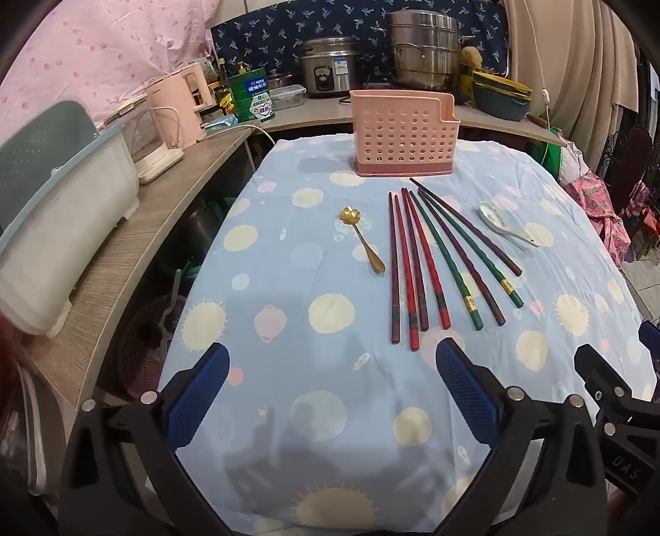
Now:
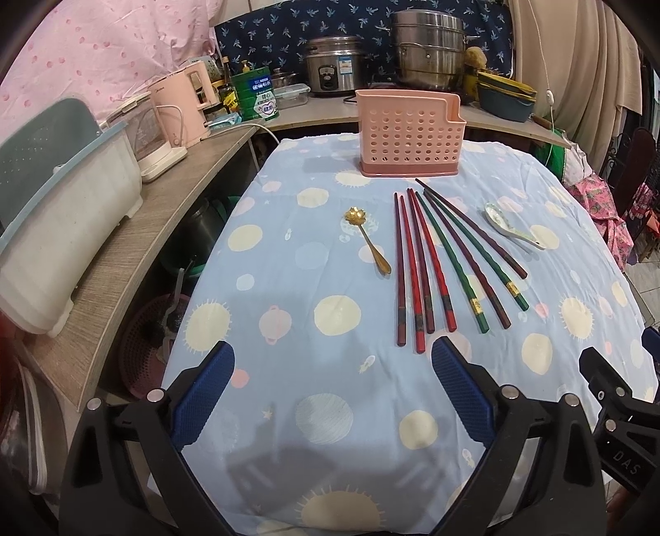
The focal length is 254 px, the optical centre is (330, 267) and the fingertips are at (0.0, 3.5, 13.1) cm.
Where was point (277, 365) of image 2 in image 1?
[272, 363]
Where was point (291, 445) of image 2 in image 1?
[288, 445]
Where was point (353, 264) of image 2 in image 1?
[347, 263]
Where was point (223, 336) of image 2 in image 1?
[218, 336]
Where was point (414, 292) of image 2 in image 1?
[408, 290]
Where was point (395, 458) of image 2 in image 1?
[391, 457]
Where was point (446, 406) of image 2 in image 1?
[441, 404]
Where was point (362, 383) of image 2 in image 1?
[357, 380]
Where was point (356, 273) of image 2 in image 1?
[351, 271]
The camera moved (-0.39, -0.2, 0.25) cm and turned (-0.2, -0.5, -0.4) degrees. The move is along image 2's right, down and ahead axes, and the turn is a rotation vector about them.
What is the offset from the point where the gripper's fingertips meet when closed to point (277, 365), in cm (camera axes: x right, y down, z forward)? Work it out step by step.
Same point in image 1: (272, 363)
Lens distortion: small
With the camera's turn undone = (272, 363) rotated by (0.2, 0.5, 0.4) degrees = (274, 361)
Parallax in y = 361 - 365 = -4 px, too small to triangulate
Estimated depth ≈ 22.3 cm
Right of the camera ≈ -5.0 cm
Down from the camera ≈ 9.2 cm
Offset = (right, down, depth) - fingertips = (-5.0, 9.2, 22.3) - (0.0, 3.5, 13.1) = (-5.0, 5.7, 9.2) cm
Between the fingers? no
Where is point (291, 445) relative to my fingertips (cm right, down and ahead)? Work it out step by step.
Same point in image 1: (288, 445)
Lens distortion: too large to triangulate
Estimated depth ≈ 17.4 cm
Right of the camera ≈ -3.3 cm
Down from the camera ≈ 15.0 cm
Offset = (right, down, depth) - fingertips = (-3.3, 15.0, 17.4) - (0.0, 3.5, 13.1) = (-3.3, 11.5, 4.3) cm
Between the fingers? no
